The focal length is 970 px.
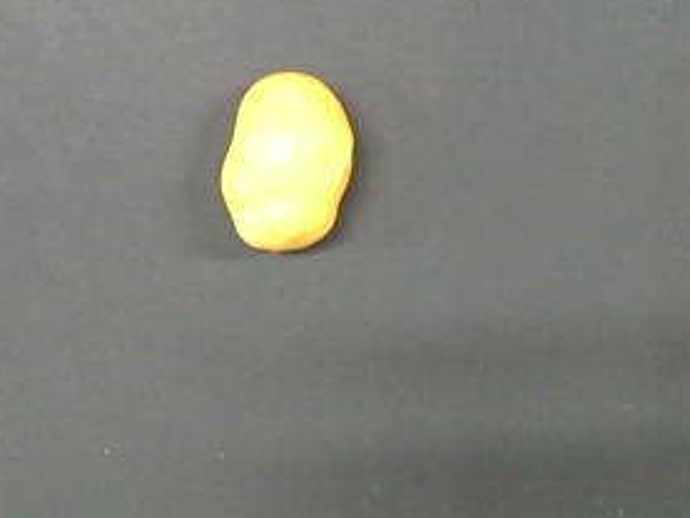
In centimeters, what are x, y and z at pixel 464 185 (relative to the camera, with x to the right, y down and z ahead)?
(6.6, -4.1, 54.5)

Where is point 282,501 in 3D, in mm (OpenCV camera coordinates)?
(-37, 144, 567)

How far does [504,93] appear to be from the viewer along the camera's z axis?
539 millimetres

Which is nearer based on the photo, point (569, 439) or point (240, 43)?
point (240, 43)

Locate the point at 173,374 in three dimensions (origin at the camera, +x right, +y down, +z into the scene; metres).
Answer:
(-0.100, 0.067, 0.553)

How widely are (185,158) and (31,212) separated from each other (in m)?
0.093

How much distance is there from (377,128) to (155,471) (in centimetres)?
23.7

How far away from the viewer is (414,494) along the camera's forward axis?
0.570 m

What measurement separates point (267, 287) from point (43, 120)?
0.155 m

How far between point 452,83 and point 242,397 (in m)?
0.213

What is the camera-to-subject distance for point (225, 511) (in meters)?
0.567

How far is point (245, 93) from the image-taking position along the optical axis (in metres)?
0.532

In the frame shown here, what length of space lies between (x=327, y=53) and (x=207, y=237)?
0.398 ft

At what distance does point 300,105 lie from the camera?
494 mm

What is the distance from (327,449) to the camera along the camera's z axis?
564 mm

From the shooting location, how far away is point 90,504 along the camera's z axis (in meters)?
0.562

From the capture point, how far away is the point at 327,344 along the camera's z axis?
21.85 inches

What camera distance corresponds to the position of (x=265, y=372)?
0.556 m

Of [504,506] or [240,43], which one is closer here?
[240,43]

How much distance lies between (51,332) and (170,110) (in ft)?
0.474
